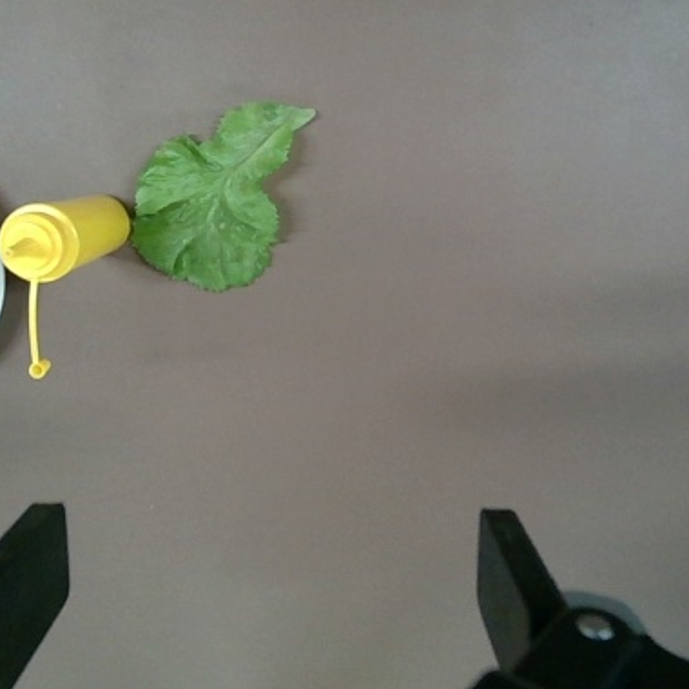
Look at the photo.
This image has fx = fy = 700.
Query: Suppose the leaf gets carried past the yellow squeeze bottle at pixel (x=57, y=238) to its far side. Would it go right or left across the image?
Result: left
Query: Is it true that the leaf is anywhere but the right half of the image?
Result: yes
